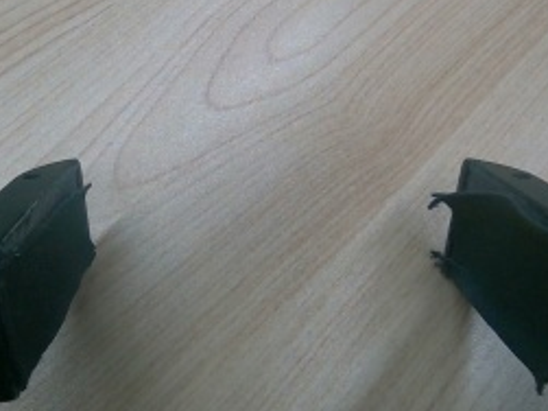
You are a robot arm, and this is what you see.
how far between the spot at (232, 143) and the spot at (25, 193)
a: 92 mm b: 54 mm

b: 54 mm

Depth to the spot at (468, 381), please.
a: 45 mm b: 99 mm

b: 99 mm

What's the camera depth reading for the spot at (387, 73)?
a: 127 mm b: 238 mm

a: 127 mm

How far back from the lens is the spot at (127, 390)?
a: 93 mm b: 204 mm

a: 93 mm

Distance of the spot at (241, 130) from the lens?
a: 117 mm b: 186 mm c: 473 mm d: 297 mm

a: 117 mm

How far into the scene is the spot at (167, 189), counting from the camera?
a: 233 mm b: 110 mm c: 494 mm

b: 110 mm

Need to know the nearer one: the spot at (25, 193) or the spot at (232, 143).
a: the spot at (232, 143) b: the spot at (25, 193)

b: the spot at (25, 193)

